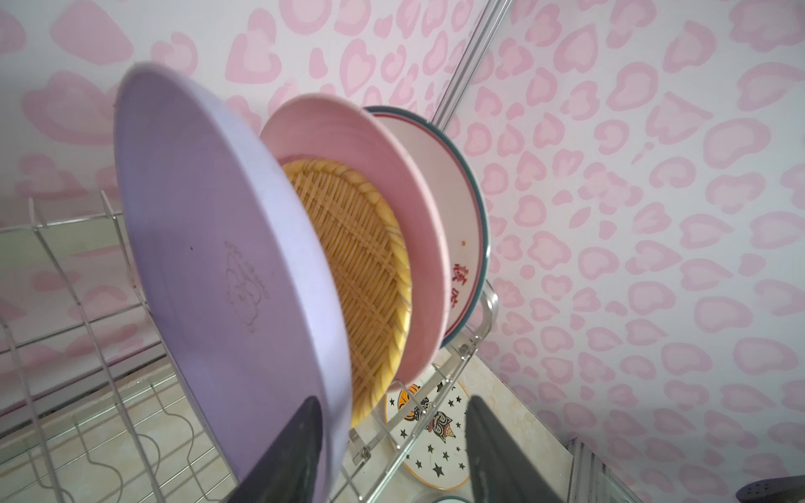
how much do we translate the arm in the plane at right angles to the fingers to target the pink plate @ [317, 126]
1.8 inches to the left and 2.9 inches up.

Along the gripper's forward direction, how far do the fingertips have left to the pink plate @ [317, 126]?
5.3 inches.

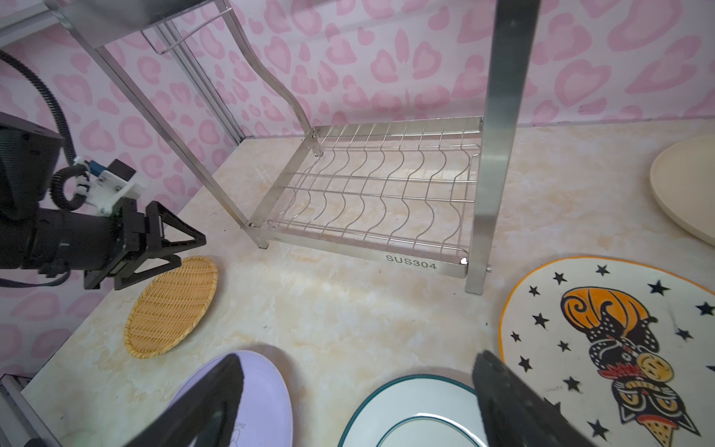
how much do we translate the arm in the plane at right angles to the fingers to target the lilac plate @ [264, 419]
4.3 inches to the left and 9.9 inches down.

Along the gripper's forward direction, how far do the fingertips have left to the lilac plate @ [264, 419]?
4.4 inches.

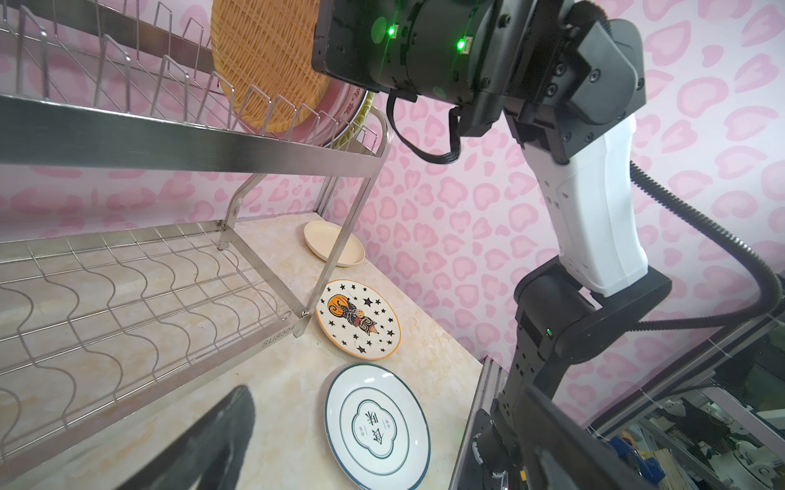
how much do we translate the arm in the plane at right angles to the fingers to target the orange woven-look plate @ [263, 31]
5.3 inches to the left and 6.1 inches up.

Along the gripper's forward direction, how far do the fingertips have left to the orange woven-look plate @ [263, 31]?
13.2 inches.

